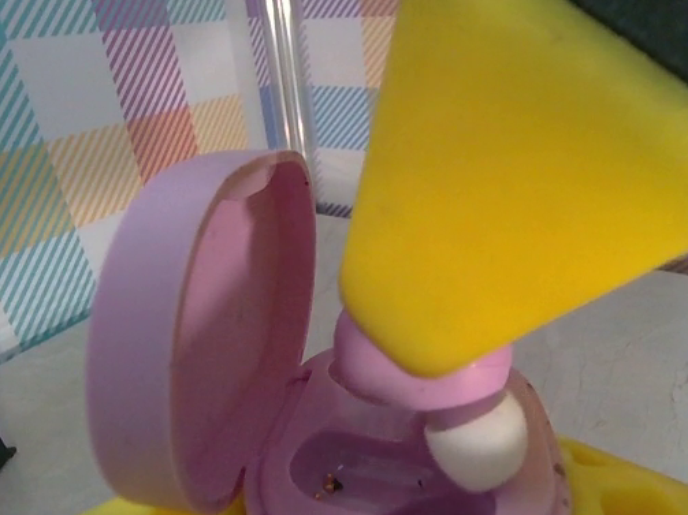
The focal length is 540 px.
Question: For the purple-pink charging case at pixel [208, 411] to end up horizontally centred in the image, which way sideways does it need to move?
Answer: Right.

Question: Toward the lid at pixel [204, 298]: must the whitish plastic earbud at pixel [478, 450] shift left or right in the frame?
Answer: Left.

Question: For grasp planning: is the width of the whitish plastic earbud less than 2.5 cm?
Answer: Yes.

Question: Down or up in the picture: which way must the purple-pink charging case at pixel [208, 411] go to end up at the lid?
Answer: Up.

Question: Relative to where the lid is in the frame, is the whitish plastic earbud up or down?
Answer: Down.

